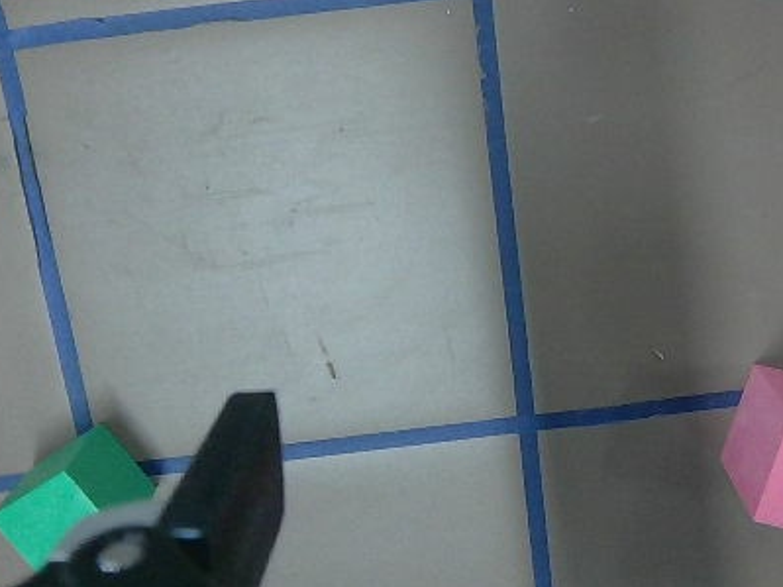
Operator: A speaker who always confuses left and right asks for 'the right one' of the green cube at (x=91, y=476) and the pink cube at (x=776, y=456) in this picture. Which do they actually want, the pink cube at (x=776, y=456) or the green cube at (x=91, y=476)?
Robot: the green cube
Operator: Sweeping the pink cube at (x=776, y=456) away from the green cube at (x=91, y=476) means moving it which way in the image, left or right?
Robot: right
